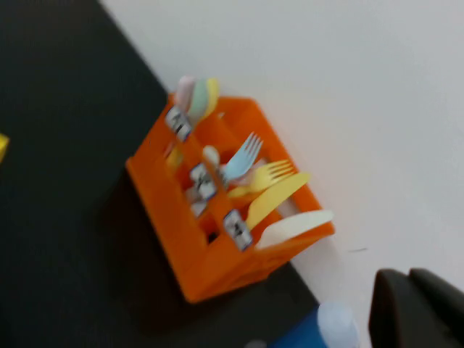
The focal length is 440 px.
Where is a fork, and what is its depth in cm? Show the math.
Pixel: (266, 175)
Opposite edges: (255, 171), (264, 189)
Size in pixels = sqrt((264 - 255)^2 + (189 - 171)^2) = 20 px
Real size ≈ 2.3 cm
Depth = focal length * real size / size in pixels = 440 * 2.3 / 20 = 50.6 cm
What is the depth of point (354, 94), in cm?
51.4
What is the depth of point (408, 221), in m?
0.513
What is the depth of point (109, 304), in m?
0.444
